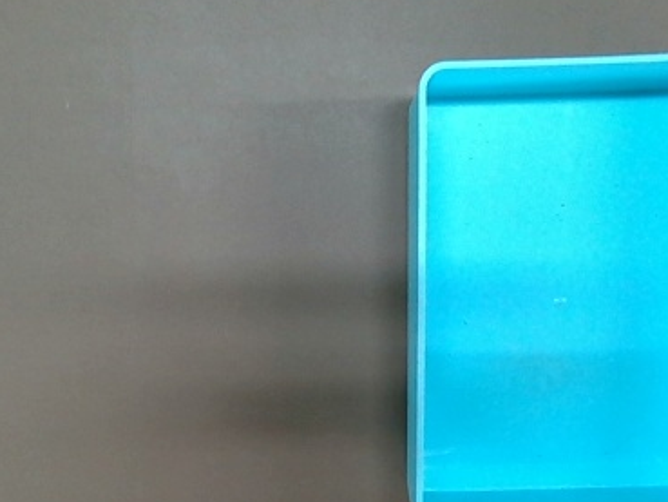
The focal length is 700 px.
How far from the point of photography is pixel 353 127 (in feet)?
1.682

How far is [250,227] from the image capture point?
1.694 feet

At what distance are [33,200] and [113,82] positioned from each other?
104 mm

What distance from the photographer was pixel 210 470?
53.5 centimetres

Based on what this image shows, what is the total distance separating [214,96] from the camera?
505mm

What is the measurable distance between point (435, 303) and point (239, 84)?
8.38 inches

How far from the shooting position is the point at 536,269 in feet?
1.740

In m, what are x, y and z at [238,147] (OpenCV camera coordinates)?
(-0.069, -0.073, 0.510)

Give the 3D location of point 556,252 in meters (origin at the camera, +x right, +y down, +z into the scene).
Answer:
(0.162, 0.002, 0.529)

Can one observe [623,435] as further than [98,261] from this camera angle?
Yes

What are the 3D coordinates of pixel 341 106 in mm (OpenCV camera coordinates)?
(4, -101, 510)

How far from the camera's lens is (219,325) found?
1.717ft

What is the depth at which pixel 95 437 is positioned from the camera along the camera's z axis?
1.732 feet

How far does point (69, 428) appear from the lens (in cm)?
52.6

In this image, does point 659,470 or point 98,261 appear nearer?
point 98,261

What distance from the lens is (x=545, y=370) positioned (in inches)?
21.23

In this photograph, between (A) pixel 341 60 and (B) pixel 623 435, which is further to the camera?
(B) pixel 623 435

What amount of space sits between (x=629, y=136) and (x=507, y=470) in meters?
0.262

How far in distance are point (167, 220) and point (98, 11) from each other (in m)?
0.151

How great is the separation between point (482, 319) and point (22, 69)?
38.0cm

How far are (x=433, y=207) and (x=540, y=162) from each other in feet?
0.266
